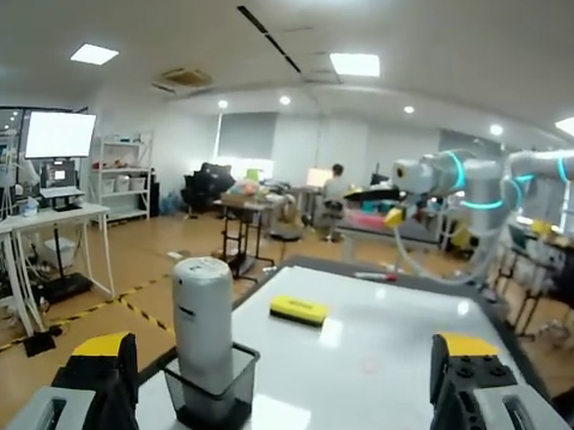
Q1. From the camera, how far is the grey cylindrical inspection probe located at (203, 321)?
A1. about 0.17 metres

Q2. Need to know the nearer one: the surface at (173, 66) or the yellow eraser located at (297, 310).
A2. the yellow eraser located at (297, 310)

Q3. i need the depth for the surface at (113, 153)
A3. about 3.91 metres

